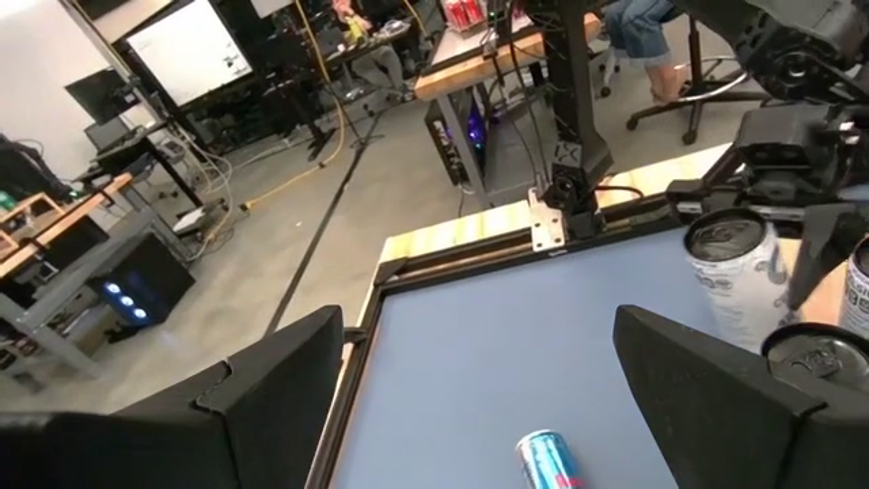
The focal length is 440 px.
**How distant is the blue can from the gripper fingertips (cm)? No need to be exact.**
36

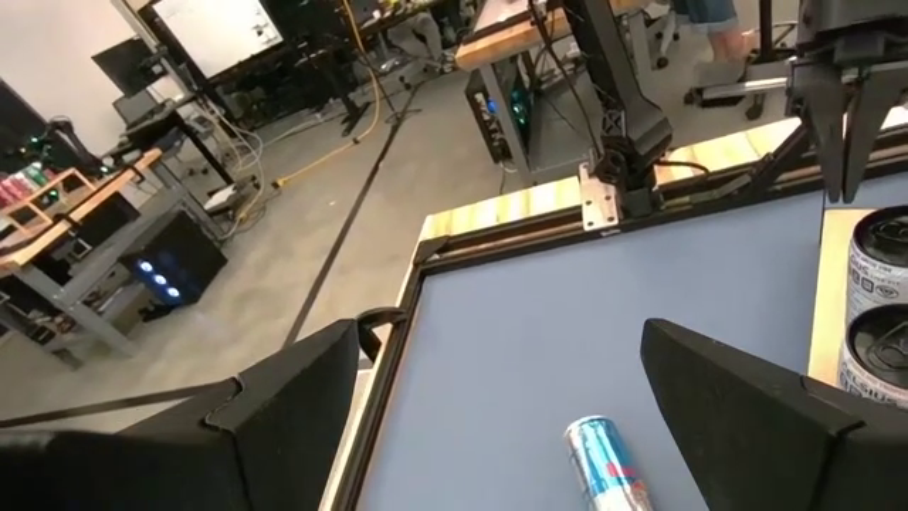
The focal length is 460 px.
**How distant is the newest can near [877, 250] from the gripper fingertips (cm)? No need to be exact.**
31

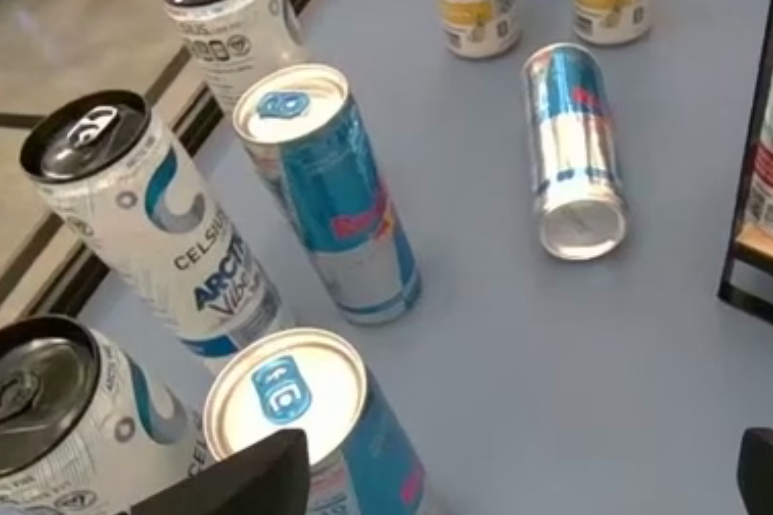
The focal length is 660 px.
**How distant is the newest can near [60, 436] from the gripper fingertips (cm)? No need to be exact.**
13

